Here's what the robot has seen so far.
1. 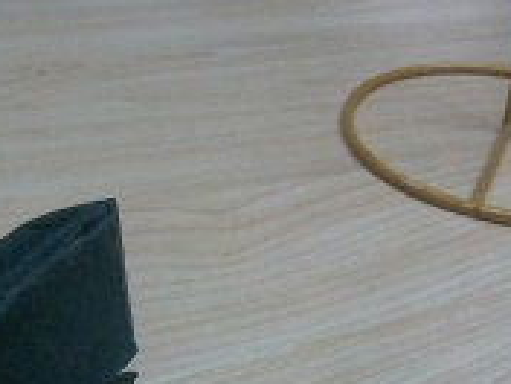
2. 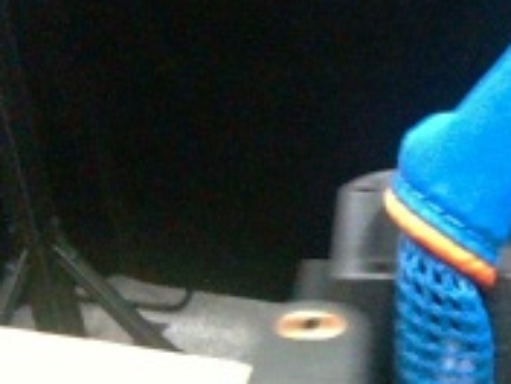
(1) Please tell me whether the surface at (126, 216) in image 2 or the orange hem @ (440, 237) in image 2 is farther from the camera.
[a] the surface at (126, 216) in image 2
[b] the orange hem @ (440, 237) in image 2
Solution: [a]
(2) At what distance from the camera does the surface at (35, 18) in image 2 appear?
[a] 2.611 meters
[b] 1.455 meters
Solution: [b]
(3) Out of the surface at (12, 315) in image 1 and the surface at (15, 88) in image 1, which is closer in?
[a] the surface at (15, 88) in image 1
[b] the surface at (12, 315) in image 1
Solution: [b]
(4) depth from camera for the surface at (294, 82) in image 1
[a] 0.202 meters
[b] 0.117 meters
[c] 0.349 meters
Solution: [c]
